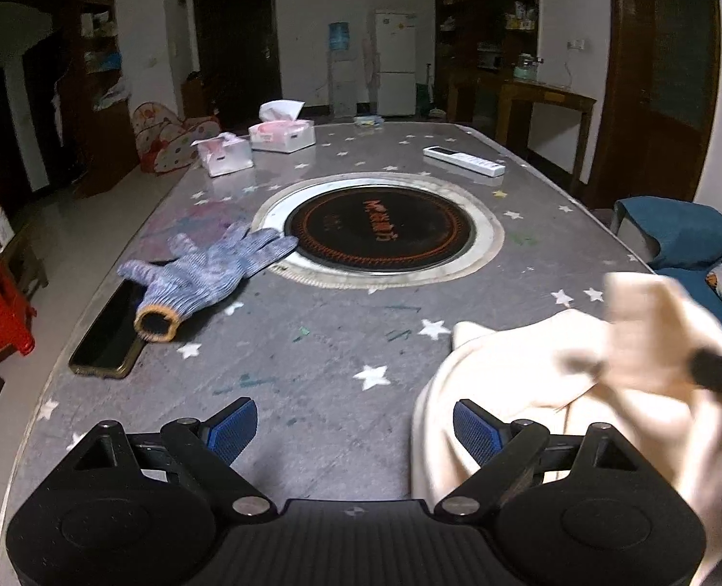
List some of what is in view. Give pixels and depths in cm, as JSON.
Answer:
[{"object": "star-patterned table", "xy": [316, 363], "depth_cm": 25.7}]

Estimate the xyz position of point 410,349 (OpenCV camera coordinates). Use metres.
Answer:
(0.037, 0.042, 0.266)

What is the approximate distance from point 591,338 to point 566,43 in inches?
110.37

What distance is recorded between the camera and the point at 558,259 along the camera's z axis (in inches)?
14.41

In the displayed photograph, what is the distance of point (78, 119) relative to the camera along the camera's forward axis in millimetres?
2318

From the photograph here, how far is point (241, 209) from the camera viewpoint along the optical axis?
47.9cm

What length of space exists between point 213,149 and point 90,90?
3.332m

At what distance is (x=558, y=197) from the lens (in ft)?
1.698

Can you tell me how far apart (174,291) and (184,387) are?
0.087m

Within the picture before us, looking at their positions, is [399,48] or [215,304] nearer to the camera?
[215,304]

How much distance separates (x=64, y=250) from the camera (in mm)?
1898

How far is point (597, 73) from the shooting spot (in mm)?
1641

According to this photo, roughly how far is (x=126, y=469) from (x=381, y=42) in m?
4.565

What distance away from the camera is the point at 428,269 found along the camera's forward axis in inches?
13.88

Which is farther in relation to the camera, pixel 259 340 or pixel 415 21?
pixel 415 21

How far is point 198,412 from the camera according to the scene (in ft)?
0.723

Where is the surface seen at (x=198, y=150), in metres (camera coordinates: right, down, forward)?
(-0.329, -0.298, 0.641)

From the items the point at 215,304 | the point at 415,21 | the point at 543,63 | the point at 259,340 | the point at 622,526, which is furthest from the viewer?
the point at 415,21
